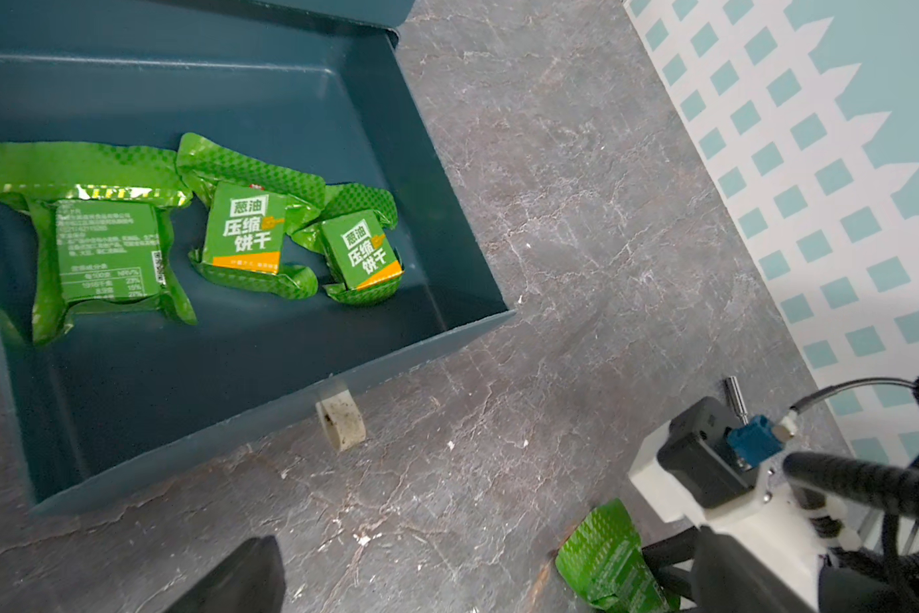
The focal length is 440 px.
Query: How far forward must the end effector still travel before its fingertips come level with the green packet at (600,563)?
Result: 11.0 cm more.
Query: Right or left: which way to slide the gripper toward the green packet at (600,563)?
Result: That's right.
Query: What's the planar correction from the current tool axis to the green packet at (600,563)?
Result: It's 7.2 cm to the right and 15.3 cm down.
